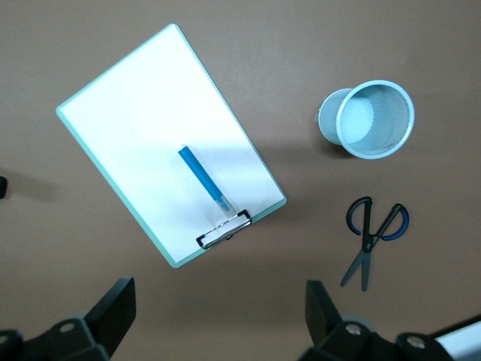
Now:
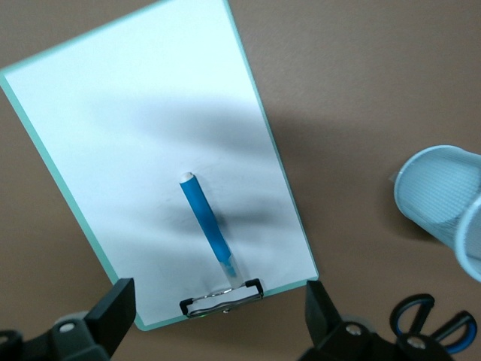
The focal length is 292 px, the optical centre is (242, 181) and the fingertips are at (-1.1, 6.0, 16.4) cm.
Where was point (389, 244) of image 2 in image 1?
[328, 165]
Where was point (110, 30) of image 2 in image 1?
[116, 68]
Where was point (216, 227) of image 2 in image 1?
[208, 177]
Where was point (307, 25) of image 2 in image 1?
[234, 36]
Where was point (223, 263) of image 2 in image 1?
[217, 201]
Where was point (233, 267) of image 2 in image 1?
[225, 203]
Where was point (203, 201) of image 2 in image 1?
[195, 162]
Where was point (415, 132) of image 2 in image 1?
[320, 86]
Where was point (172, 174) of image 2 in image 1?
[172, 149]
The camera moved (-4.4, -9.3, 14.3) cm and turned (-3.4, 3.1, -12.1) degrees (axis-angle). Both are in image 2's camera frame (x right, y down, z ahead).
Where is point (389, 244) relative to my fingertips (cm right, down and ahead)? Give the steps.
In image 1: (328, 165)
Lens distortion: small
With the camera's turn undone = (328, 165) rotated by (3.4, -3.1, 12.1) degrees = (315, 165)
Parallax in y = 165 − 244 = -79 px
Pixels from centre = 165 − 181 = -16 px
Depth = (focal length × move down − pixels from centre × move ahead) / parallax = (292 × (-9.3) − (-16) × 14.3) / (-79) = (-2715.6 − (-228.8)) / (-79) = -2486.8 / (-79) = 31.5 cm
Right of the camera ≈ 16.1 cm
Down from the camera ≈ 6.9 cm
Offset = (right, down, depth) − fingertips = (16.1, 6.9, 31.5) − (-1.1, 6.0, 16.4) = (17.2, 0.9, 15.1) cm
Between the fingers? no
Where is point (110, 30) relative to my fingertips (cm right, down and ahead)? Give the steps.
In image 1: (116, 68)
Lens distortion: small, but the point shifts too little to triangulate reliably
Estimated depth ≈ 25.4 cm
Right of the camera ≈ -11.7 cm
Down from the camera ≈ -13.3 cm
Offset = (right, down, depth) − fingertips = (-11.7, -13.3, 25.4) − (-1.1, 6.0, 16.4) = (-10.6, -19.3, 9.0) cm
Between the fingers? no
